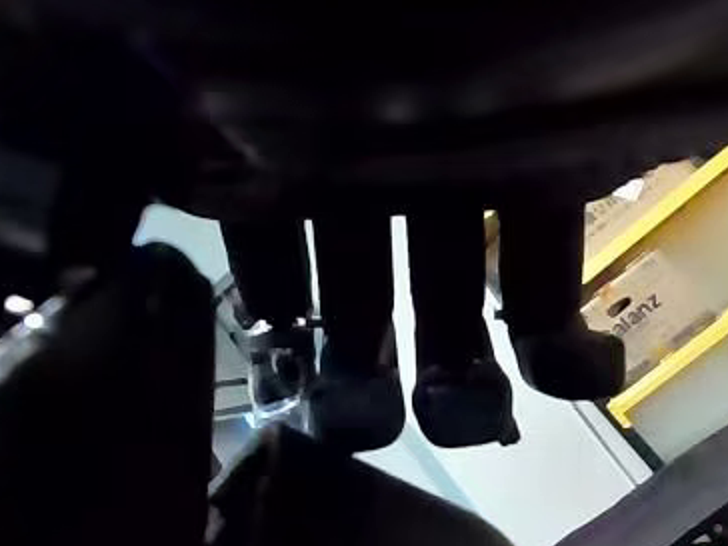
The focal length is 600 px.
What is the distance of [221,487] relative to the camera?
3.35 inches

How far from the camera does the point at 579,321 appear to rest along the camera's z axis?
122mm

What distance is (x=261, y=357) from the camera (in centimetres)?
11.2

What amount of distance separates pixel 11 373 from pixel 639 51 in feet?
0.189

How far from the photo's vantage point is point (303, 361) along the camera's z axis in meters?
0.112

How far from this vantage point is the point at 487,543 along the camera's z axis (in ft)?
0.268

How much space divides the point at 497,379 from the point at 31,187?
0.296ft

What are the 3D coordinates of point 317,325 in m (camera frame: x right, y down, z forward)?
(-0.009, 0.011, 0.114)

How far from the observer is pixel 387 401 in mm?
112

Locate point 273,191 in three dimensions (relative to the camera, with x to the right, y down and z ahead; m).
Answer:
(-0.010, -0.009, 0.072)

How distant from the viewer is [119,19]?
0.050m

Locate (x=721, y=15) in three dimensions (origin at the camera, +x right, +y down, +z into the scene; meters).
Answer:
(0.028, -0.020, 0.050)

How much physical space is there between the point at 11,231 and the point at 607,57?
53 mm

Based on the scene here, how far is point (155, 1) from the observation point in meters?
0.049

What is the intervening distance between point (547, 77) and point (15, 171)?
0.154 ft

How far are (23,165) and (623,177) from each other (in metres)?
0.062

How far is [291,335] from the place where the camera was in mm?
113
